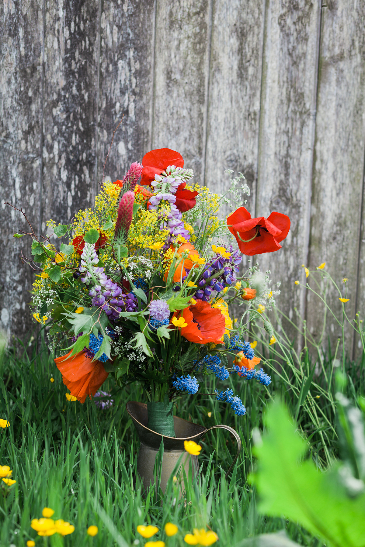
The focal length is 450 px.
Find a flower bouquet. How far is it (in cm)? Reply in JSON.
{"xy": [151, 286], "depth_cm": 63.8}
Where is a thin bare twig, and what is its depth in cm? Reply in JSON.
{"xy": [110, 148], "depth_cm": 76.4}
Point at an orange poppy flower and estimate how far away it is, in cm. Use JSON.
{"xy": [81, 374], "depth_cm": 64.3}
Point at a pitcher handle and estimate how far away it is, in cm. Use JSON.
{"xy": [237, 441], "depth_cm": 69.9}
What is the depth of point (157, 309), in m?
0.57
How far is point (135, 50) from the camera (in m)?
1.05
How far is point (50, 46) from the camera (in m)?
1.05
